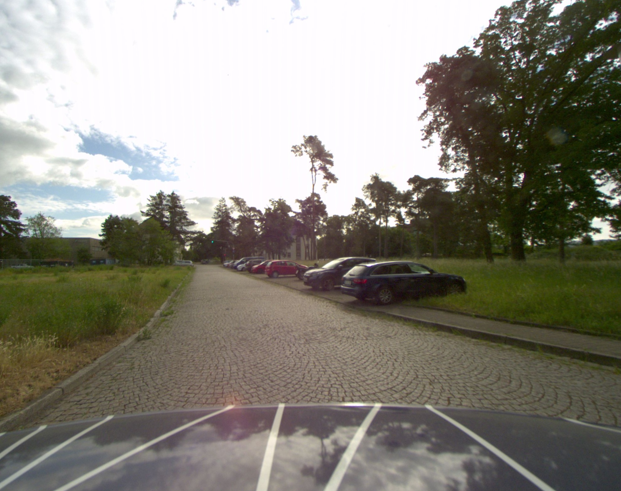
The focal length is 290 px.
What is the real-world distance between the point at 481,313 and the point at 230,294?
32.6 feet

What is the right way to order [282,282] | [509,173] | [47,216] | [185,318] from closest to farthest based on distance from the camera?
[185,318], [282,282], [509,173], [47,216]

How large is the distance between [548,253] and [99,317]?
83087 millimetres

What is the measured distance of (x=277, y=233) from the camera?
66676 mm

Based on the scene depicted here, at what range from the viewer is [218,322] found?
7496mm

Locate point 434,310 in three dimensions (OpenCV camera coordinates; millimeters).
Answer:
(3543, 1903, 8601)

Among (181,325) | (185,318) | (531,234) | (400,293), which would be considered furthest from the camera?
(531,234)

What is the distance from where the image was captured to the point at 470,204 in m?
28.3

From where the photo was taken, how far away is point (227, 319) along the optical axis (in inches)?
310

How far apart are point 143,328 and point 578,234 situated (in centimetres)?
3689

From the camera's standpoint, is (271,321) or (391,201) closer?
(271,321)

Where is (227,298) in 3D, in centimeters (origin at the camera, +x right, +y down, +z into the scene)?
(-363, 228, 1191)

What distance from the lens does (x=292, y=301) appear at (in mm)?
11033

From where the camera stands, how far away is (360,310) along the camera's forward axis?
953 cm

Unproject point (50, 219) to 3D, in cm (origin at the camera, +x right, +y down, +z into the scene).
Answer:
(-6874, -677, 6920)

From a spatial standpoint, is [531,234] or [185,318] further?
[531,234]

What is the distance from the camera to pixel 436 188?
67950mm

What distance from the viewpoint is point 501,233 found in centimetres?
3260

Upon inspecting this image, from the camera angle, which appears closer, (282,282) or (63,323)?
(63,323)

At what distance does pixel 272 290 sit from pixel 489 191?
2162 cm

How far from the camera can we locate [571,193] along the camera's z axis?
91.1 feet

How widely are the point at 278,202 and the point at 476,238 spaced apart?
56084 mm

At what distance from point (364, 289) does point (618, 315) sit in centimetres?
542
